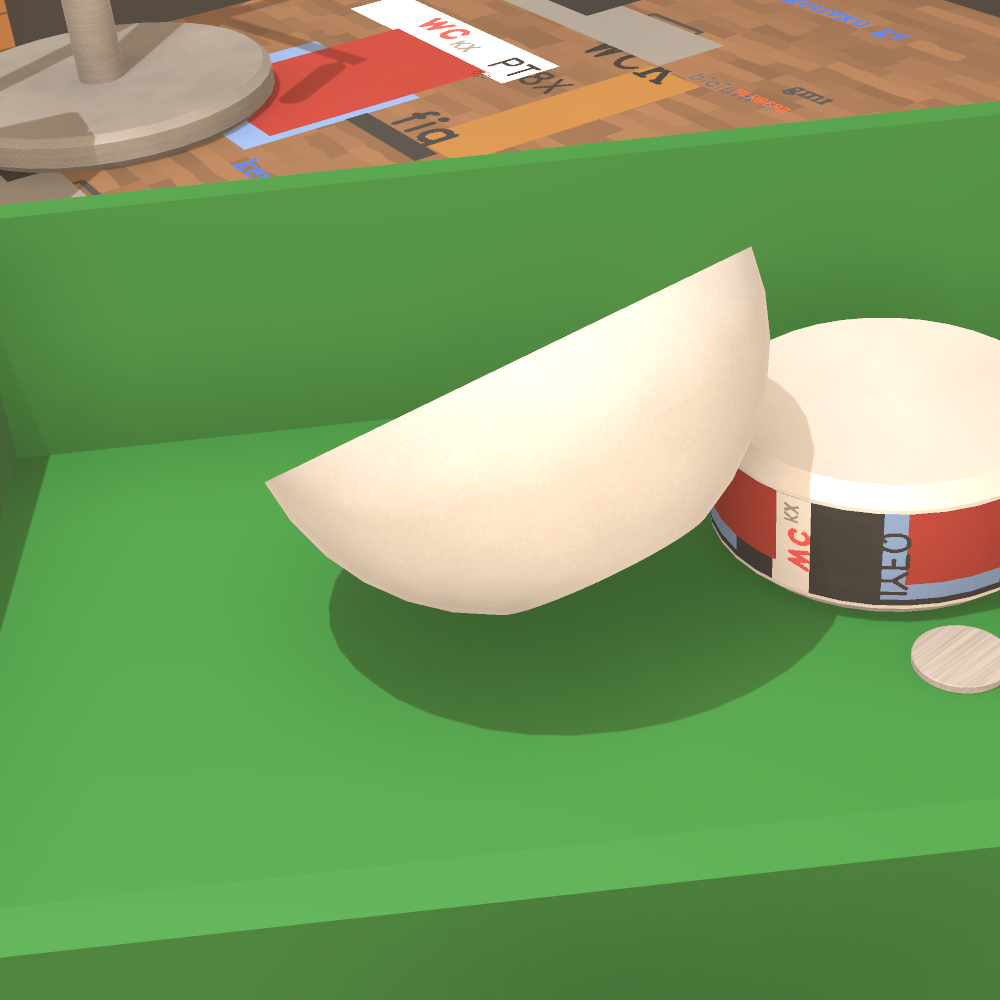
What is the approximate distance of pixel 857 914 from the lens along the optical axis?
23.4 centimetres

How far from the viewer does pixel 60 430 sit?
18.52 inches

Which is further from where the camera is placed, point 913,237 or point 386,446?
point 913,237

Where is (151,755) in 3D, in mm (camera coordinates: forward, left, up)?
(366, 76, -56)

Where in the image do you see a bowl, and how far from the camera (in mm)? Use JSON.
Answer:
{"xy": [552, 456], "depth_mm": 320}

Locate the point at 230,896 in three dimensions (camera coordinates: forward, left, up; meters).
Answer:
(0.233, 0.037, -0.055)

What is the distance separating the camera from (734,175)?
0.443 meters

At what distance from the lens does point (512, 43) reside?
0.739m

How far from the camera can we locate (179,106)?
2.188 feet

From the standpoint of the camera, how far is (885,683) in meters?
0.366

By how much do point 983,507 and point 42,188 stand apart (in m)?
0.412

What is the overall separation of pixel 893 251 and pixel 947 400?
0.255 feet

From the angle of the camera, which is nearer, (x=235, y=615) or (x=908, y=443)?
(x=908, y=443)

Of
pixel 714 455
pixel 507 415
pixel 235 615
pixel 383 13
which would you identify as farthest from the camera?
pixel 383 13

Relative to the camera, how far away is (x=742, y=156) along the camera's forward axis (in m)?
0.440

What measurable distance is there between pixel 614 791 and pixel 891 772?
5.7 cm

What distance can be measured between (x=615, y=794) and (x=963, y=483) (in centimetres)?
10.3

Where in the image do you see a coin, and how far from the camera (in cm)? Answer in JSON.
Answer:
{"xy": [958, 659], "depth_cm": 36.8}

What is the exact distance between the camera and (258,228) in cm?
44.1
